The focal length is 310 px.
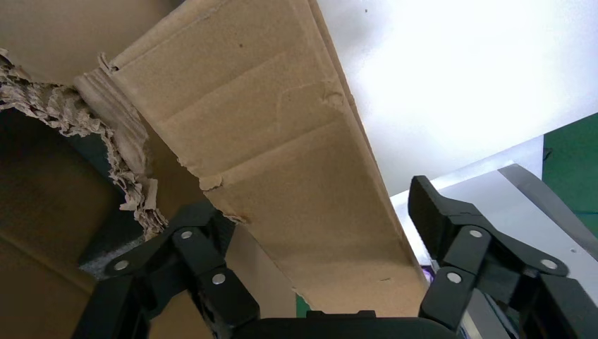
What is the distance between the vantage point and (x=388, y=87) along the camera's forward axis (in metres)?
0.366

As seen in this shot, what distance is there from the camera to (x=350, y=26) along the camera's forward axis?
1.046ft

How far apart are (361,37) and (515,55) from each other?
7.42 inches

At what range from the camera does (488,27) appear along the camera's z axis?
33.2 cm

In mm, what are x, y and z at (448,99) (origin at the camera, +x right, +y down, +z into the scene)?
(186, -92, 383)

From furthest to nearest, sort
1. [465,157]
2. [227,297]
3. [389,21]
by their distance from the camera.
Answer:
1. [465,157]
2. [389,21]
3. [227,297]

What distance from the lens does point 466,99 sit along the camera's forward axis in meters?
0.385

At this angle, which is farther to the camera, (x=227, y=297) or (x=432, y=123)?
(x=432, y=123)

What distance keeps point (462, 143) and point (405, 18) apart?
20.2 cm

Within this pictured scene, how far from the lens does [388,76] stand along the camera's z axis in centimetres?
35.8

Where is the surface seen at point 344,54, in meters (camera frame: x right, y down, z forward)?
(0.049, -0.131, 0.337)

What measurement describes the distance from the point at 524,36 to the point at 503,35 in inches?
0.96

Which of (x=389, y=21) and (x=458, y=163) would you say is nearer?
(x=389, y=21)

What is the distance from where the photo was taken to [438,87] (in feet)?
1.221

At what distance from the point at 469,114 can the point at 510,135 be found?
82 mm

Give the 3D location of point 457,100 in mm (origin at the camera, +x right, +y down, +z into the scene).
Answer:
(199, -92, 386)

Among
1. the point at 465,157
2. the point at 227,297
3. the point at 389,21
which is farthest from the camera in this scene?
the point at 465,157

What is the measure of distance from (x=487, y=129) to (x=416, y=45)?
0.172m

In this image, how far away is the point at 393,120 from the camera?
0.395 meters

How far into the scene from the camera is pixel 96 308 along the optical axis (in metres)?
0.080

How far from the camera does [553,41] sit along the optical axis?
0.348m

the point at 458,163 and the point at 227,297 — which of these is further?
the point at 458,163

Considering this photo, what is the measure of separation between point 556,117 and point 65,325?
2.238 ft
